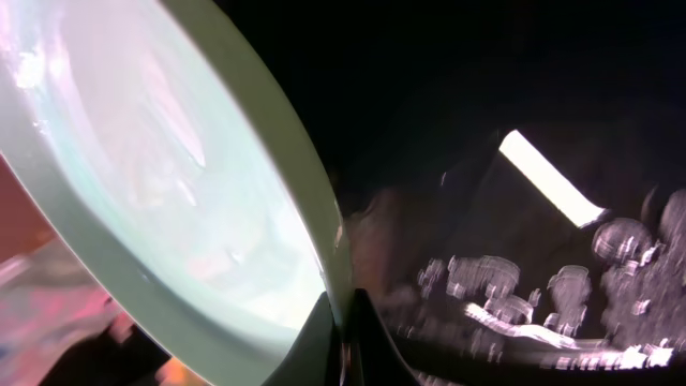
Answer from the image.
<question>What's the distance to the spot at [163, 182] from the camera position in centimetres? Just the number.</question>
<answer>14.8</answer>
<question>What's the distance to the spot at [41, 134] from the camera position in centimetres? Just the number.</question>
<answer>15.7</answer>
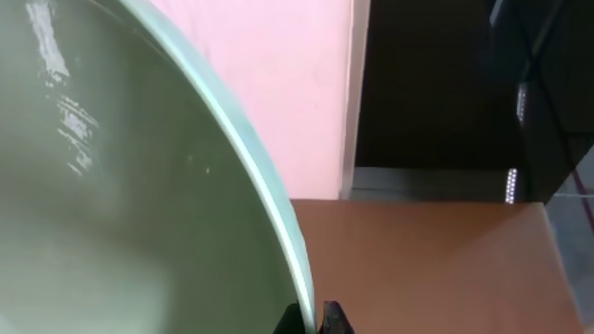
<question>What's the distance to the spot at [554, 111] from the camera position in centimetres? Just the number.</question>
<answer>69.5</answer>
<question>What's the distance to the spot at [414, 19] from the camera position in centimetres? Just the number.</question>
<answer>57.5</answer>
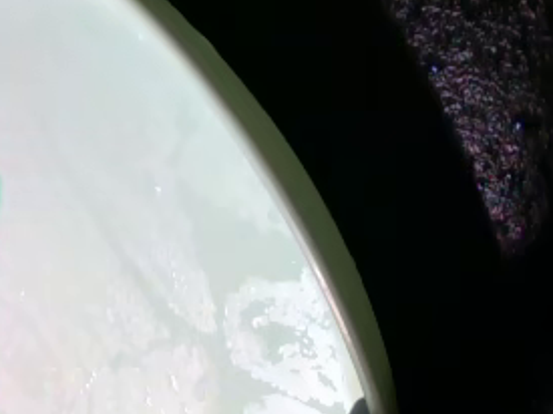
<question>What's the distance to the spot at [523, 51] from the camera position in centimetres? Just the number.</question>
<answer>7.1</answer>
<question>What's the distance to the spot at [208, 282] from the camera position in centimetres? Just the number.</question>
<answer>10.1</answer>
